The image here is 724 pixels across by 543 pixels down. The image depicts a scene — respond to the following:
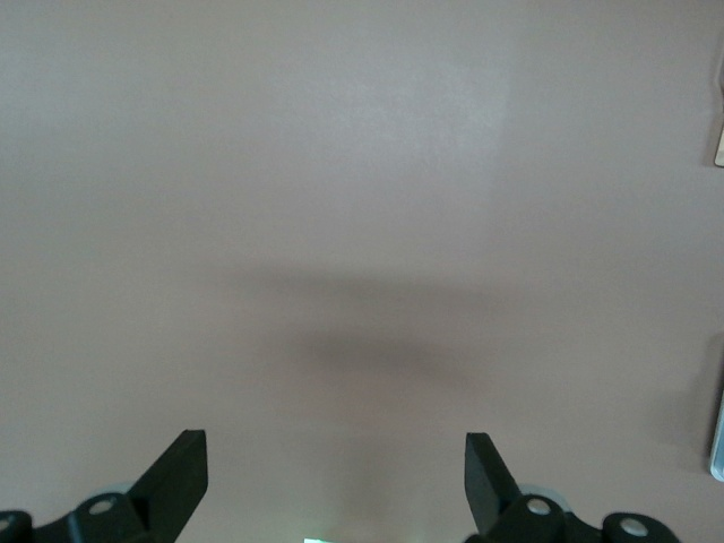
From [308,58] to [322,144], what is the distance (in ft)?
0.329

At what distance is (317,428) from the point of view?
2.034 ft

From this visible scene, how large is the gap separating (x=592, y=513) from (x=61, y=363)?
78.9 centimetres

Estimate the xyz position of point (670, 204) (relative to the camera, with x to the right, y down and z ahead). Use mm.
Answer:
(368, -87, 524)

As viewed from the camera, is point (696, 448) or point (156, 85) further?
point (696, 448)

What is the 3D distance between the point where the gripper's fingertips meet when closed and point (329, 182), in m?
0.425

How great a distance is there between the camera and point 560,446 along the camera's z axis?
1.965ft

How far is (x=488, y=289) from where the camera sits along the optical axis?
56.2 centimetres

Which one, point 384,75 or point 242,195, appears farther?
point 242,195

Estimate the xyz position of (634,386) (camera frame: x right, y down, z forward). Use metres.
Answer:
(0.355, 0.145, 0.574)

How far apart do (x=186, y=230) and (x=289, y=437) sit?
0.321 meters

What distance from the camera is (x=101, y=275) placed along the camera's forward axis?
596mm

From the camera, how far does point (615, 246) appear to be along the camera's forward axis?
539 millimetres

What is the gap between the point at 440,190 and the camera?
0.540 meters

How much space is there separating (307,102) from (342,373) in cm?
35.4

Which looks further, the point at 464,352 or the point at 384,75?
the point at 464,352

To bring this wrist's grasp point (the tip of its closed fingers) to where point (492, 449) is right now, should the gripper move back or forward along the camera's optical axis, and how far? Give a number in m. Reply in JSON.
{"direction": "back", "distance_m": 0.019}

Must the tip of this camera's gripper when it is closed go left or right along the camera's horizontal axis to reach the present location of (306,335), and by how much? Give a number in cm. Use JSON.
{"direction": "left", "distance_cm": 7.0}

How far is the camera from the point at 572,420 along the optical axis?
1.936ft

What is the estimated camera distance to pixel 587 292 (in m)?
0.554

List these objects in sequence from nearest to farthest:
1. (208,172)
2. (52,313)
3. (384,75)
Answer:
(384,75) < (208,172) < (52,313)

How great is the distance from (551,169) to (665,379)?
1.041ft

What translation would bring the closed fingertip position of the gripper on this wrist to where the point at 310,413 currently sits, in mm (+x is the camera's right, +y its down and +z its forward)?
(-67, 130, 452)

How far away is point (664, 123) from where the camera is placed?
19.93 inches

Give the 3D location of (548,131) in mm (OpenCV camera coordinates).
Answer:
(217, -172, 517)

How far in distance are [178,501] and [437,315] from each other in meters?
0.469

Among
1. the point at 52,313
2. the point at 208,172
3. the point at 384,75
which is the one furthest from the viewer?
the point at 52,313
